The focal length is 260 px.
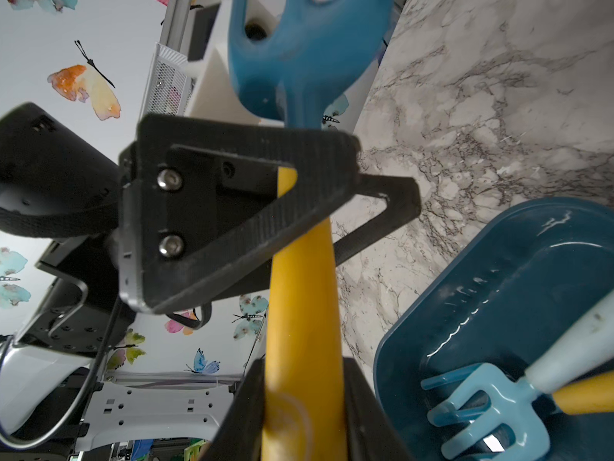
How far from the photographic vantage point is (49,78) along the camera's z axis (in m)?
0.439

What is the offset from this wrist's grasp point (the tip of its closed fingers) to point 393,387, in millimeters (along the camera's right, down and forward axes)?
(94, 112, 196)

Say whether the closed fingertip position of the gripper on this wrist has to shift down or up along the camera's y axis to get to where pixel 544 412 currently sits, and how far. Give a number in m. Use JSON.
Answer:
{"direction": "down", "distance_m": 0.081}

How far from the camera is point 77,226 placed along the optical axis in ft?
0.402

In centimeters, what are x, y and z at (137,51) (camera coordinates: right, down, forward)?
(-31.6, -31.0, 46.3)

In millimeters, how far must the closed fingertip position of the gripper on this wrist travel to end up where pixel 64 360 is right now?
195

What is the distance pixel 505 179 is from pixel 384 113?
261 millimetres

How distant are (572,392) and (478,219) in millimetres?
158

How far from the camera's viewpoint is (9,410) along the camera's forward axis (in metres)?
0.220

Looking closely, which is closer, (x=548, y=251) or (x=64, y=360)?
(x=64, y=360)

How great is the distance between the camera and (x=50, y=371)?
0.184 m

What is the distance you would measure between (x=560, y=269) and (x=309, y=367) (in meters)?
0.262

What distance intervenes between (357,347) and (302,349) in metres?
0.379

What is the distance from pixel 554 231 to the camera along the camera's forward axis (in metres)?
0.217

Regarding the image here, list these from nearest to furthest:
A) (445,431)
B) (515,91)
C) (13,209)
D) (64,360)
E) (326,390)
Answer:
(326,390), (13,209), (64,360), (445,431), (515,91)

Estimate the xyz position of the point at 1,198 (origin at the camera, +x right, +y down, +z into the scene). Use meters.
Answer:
(-0.135, -0.013, 0.108)

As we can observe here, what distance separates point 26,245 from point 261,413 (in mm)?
718

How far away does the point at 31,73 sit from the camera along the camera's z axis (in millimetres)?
428

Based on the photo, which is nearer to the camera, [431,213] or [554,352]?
[554,352]

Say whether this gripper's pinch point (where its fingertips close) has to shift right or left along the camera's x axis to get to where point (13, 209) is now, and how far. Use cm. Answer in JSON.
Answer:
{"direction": "left", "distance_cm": 13.5}

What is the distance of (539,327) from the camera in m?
0.228

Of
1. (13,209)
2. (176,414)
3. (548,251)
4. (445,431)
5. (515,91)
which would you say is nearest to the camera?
(13,209)

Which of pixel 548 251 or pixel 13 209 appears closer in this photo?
pixel 13 209

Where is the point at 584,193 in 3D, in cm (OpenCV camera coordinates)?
(23.3, -2.9, 22.6)

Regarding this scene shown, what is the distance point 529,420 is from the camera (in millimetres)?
206

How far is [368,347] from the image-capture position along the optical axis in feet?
1.285

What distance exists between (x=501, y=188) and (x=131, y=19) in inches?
24.67
